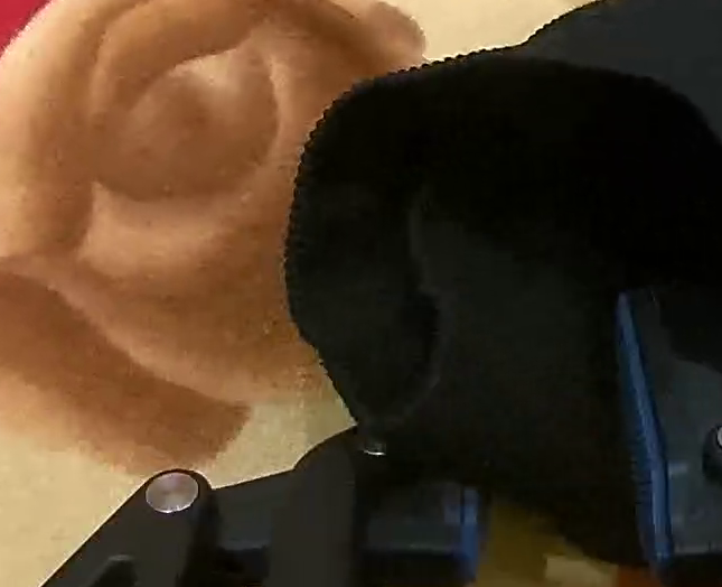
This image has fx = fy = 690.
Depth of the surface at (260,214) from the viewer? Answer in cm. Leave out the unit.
13.4

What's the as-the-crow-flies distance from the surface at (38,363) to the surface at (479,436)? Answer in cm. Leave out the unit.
7.7

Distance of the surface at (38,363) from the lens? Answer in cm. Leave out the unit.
11.4

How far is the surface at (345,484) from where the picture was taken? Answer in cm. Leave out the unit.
8.2

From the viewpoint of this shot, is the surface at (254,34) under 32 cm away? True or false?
True

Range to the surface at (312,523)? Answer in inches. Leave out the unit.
3.0

